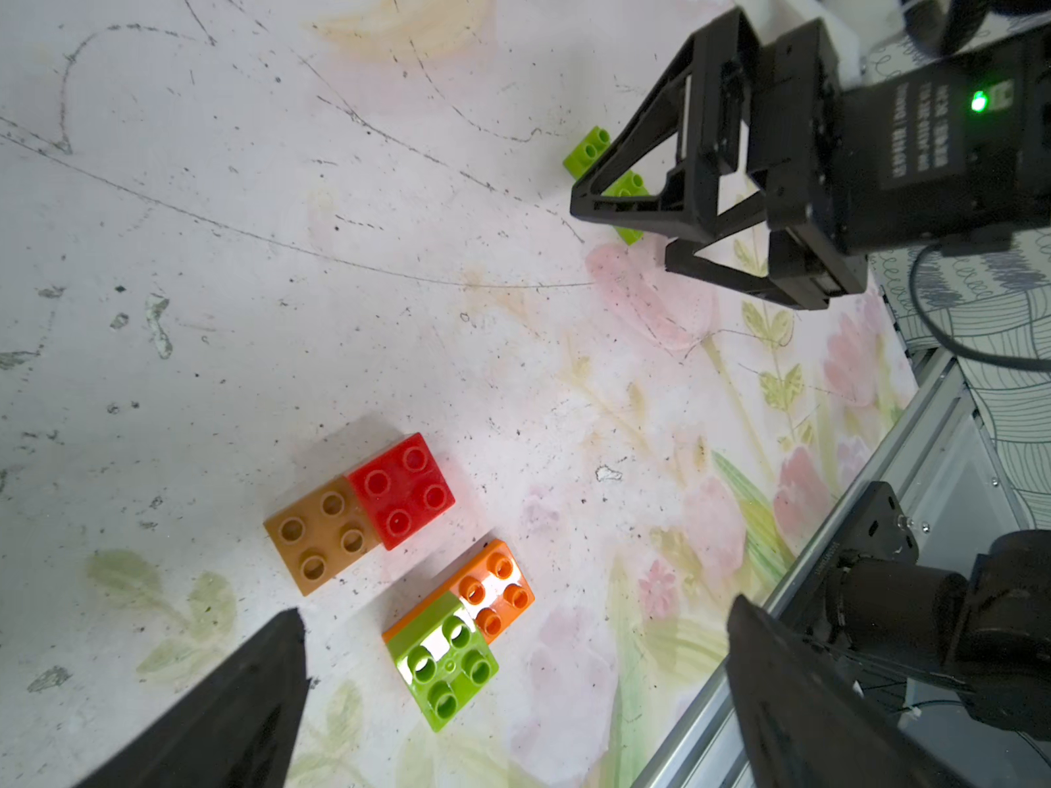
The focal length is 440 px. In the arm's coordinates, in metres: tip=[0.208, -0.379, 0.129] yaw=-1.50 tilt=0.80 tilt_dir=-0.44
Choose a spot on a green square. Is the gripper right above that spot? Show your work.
Green square: at (443, 660)
Going straight down, the gripper lands at: (402, 556)
Gap right in the image ≈ 0.012 m
Gap up in the image ≈ -0.033 m
Image right, in the arm's axes = (cos(yaw), sin(yaw)) = (cos(-1.50), sin(-1.50)) = (0.071, -0.997)
Image up, in the arm's axes = (-sin(yaw), cos(yaw)) = (0.997, 0.071)
Move = gap right × image right + gap up × image up = 0.012 × (0.071, -0.997) + (-0.033) × (0.997, 0.071) = (-0.032, -0.014) m
New position = tip + move = (0.208, -0.379) + (-0.032, -0.014) = (0.176, -0.393) m
Distance to move = √((-0.032)² + (-0.014)²) = 0.035 m
Lined up (within 0.02 m)? 0.035 ≥ 0.02, so no
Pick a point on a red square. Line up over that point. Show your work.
Red square: at (402, 489)
Going straight down, the gripper lands at: (402, 556)
Gap right in the image ≈ -0.007 m
Gap up in the image ≈ 0.028 m
Image right, in the arm's axes = (cos(yaw), sin(yaw)) = (cos(-1.50), sin(-1.50)) = (0.071, -0.997)
Image up, in the arm's axes = (-sin(yaw), cos(yaw)) = (0.997, 0.071)
Move = gap right × image right + gap up × image up = -0.007 × (0.071, -0.997) + 0.028 × (0.997, 0.071) = (0.027, 0.009) m
New position = tip + move = (0.208, -0.379) + (0.027, 0.009) = (0.235, -0.370) m
Distance to move = √(0.027² + 0.009²) = 0.028 m
Lined up before the move (within 0.02 m)? 0.028 ≥ 0.02, so no
